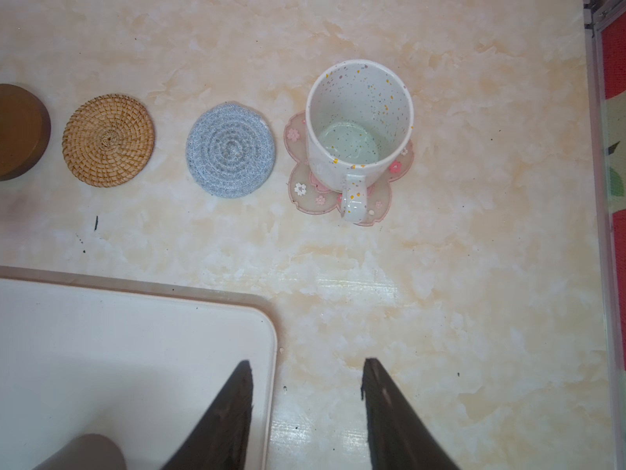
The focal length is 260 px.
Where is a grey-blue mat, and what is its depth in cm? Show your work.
Location: (230, 150)
Edge pixels: (208, 110), (252, 192)
Span in the image = sqrt((252 - 208)^2 + (192 - 110)^2) = 93 px
Real span: about 11.0 cm
Distance from the camera = focal length * real span / span in the image = 260 * 11.0 / 93 = 30.8 cm
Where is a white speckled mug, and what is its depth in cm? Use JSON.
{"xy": [358, 122], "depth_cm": 30.0}
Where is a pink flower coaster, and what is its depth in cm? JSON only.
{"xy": [300, 183], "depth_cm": 30.8}
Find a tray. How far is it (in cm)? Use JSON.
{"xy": [49, 325], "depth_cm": 28.3}
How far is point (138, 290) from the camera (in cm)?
29.1
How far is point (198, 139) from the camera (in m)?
0.313
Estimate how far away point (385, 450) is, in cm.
7.2
